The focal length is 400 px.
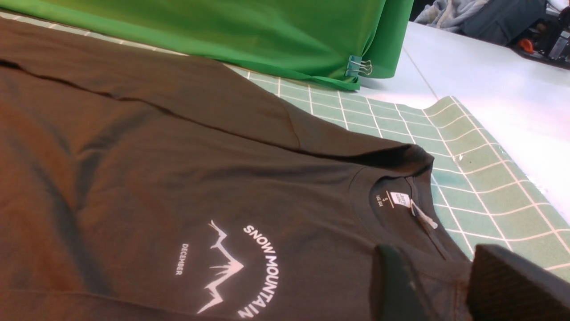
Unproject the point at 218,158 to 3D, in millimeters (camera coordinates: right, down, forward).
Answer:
(-74, -9, 405)

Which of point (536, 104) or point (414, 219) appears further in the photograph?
point (536, 104)

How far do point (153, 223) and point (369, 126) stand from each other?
0.347 meters

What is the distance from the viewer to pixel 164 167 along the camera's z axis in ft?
1.227

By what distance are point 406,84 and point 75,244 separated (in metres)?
0.612

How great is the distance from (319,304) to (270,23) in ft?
1.532

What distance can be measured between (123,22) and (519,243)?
60.4 centimetres

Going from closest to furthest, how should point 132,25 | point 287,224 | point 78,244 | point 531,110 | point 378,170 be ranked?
1. point 78,244
2. point 287,224
3. point 378,170
4. point 132,25
5. point 531,110

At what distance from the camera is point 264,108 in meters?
0.522

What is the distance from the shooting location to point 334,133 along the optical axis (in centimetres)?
50.1

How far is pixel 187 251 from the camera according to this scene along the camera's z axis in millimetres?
301

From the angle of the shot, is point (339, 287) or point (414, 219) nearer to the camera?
point (339, 287)

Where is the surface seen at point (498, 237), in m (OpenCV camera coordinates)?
(0.209, 0.071, 0.413)

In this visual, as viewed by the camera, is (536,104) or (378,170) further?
(536,104)

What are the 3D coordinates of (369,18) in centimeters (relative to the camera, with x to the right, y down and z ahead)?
(11.2, -21.9, 59.3)

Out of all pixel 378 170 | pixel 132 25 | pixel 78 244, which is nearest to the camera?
pixel 78 244

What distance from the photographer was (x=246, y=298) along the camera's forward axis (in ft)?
0.919

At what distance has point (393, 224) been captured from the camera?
0.390 meters

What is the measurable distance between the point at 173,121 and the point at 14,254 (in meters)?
0.214

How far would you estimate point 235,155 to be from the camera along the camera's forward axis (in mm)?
416

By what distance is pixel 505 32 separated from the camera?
1.165m

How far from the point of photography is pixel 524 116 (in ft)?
2.292
